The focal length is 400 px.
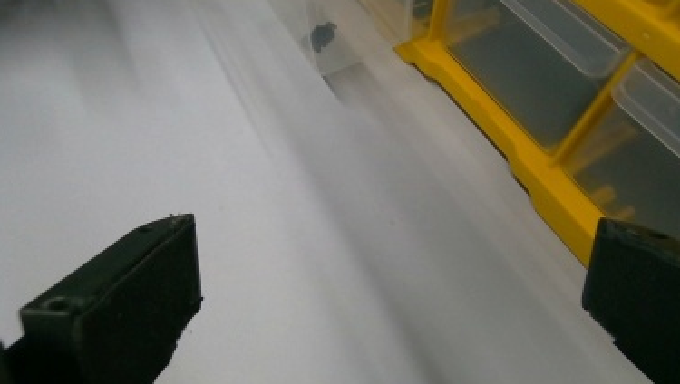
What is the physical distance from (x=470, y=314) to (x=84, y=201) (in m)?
0.243

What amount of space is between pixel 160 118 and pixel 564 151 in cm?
26.2

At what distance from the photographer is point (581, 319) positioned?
0.204m

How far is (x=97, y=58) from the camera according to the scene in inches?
12.49

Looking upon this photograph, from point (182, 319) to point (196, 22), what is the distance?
0.317 metres

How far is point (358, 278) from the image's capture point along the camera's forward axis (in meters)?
0.221

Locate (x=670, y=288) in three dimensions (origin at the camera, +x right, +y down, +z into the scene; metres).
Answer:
(0.058, 0.017, 0.067)

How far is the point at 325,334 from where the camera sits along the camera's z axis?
0.678 feet

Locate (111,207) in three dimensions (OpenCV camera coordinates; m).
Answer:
(-0.143, 0.010, 0.250)

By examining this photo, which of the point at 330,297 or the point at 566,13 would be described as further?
the point at 330,297

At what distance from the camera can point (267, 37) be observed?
1.059ft

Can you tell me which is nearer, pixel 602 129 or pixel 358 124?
pixel 602 129

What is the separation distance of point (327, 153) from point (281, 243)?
69mm

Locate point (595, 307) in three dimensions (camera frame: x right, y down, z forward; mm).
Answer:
(56, 25, 84)

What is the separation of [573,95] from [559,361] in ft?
0.440

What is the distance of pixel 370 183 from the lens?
250mm

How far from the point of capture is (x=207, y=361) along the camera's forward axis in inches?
8.00

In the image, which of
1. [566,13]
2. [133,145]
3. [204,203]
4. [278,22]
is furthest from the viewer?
[278,22]

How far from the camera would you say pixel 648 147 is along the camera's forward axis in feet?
0.553

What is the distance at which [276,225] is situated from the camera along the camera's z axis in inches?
9.41

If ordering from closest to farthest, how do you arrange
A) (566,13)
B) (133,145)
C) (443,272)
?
(566,13), (443,272), (133,145)

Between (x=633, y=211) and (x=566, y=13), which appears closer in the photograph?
(x=566, y=13)
